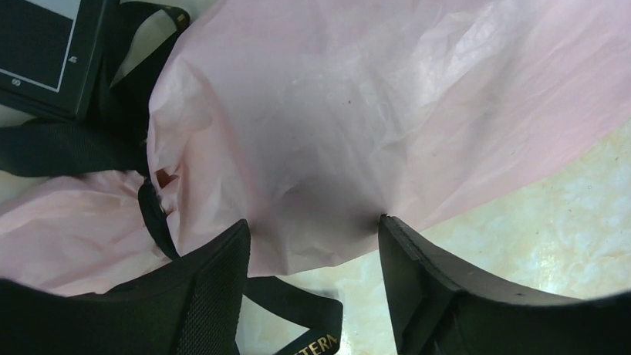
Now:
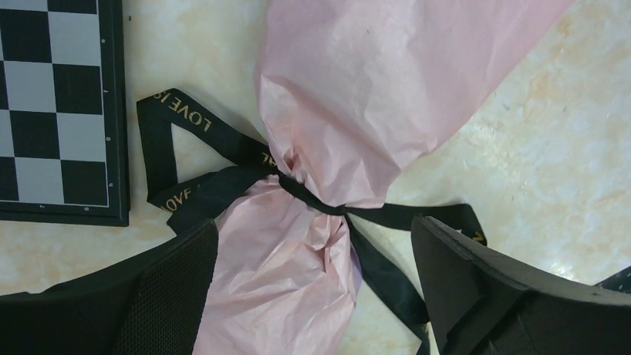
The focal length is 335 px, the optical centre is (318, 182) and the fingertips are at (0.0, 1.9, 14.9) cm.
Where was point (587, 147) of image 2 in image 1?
[617, 202]
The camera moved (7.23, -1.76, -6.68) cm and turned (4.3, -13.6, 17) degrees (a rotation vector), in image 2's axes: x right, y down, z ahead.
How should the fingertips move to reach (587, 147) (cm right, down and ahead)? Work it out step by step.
Match in image 1: (617, 202)
Lens distortion: small
With the camera's turn undone = (617, 202) rotated by (-4.3, 13.6, -17) degrees = (794, 107)
Disparity in x = 794 - 587 = 207 px
Pixels from centre = 794 - 318 = 476 px
Depth = (focal length * move right - pixels from centre * move ahead) / disparity = (335 * 7.23 - 476 * (-6.68)) / 207 = (2422.05 - (-3179.68)) / 207 = 5601.73 / 207 = 27.1 cm
Right of the camera ~ 22.1 cm
Down from the camera ~ -2.8 cm
Offset = (right, down, depth) - fingertips = (22.1, -2.8, 27.1) - (0.0, 1.9, 14.9) = (22.1, -4.7, 12.2) cm
Between the fingers? no
